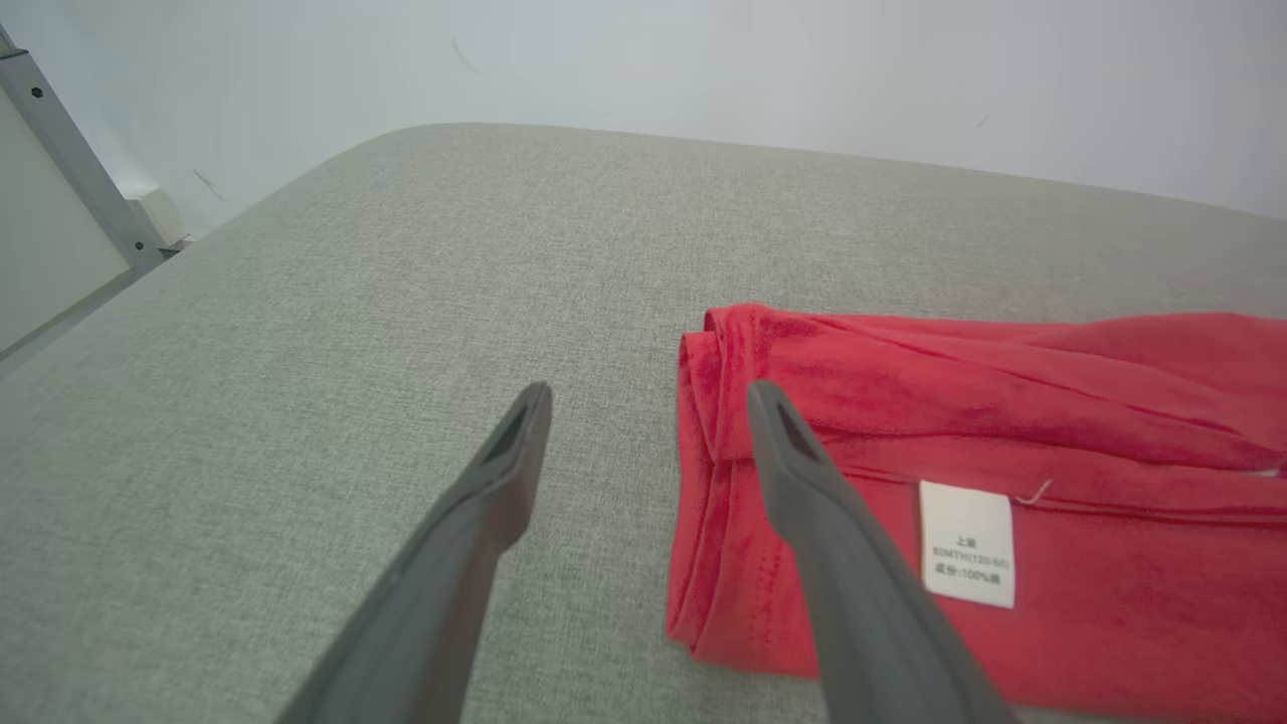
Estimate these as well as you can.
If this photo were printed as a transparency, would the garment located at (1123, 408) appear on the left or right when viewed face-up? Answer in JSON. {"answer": "right"}
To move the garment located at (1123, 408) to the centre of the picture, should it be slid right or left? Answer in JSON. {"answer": "left"}
